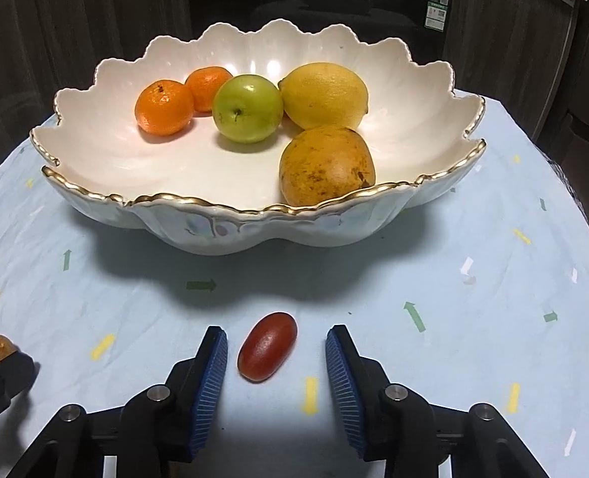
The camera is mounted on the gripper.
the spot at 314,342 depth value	125 millimeters
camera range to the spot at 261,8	554 millimeters
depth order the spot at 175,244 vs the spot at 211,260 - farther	the spot at 211,260
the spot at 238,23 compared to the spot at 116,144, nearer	the spot at 116,144
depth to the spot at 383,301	139 millimeters
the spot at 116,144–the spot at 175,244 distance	137 millimeters
